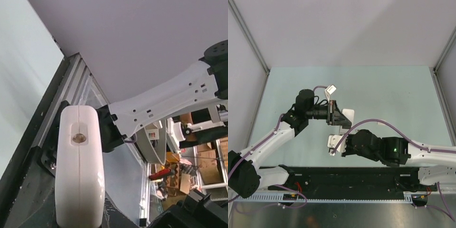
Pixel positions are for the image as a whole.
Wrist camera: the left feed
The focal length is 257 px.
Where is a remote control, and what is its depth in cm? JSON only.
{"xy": [79, 168], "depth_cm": 8.7}
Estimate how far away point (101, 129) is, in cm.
48.4
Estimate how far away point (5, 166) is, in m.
0.438
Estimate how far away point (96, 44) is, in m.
0.726
